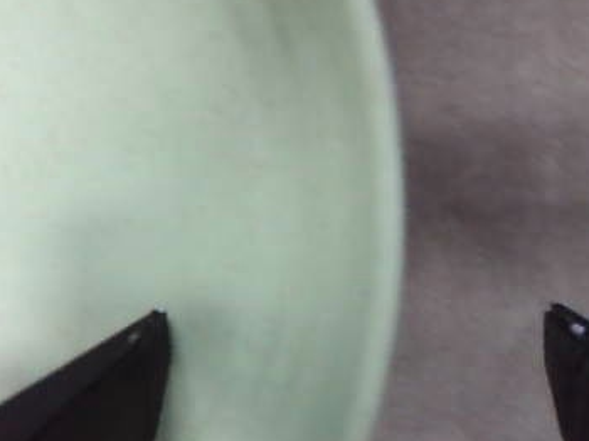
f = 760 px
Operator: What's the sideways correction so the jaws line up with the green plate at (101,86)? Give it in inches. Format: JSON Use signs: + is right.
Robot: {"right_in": -1.8}
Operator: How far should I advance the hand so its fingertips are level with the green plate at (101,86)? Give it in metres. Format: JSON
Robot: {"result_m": 0.019}
